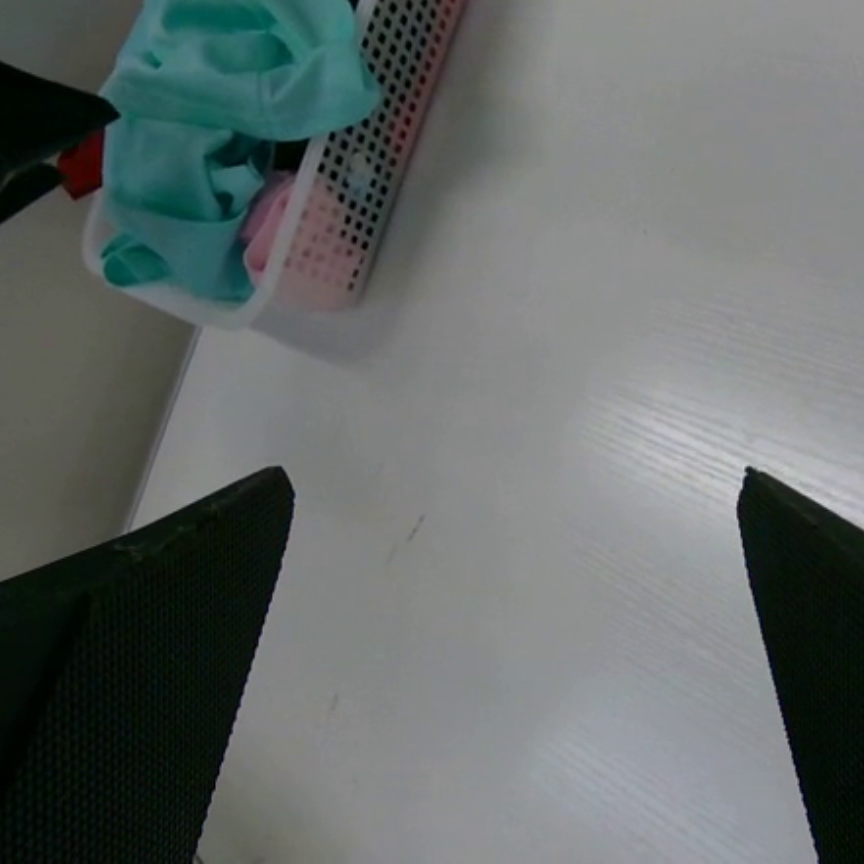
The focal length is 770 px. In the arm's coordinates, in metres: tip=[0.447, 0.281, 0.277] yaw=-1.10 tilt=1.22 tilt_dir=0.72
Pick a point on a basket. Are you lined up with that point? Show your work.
Basket: at (349, 179)
Where the gripper would land if it went straight down: (842, 552)
Offset right in the image: about -0.267 m
Offset up in the image: about 0.244 m
Image right, in the arm's axes = (cos(yaw), sin(yaw)) = (cos(-1.10), sin(-1.10)) = (0.454, -0.891)
Image up, in the arm's axes = (-sin(yaw), cos(yaw)) = (0.891, 0.454)
Move = offset right * image right + offset up * image up = -0.267 * (0.454, -0.891) + 0.244 * (0.891, 0.454) = (0.096, 0.349) m
Goal = tip + move = (0.447, 0.281) + (0.096, 0.349) = (0.543, 0.630) m
Distance to move = sqrt(0.096^2 + 0.349^2) = 0.362 m
Lined up (within 0.02 m)? 0.362 >= 0.02, so no
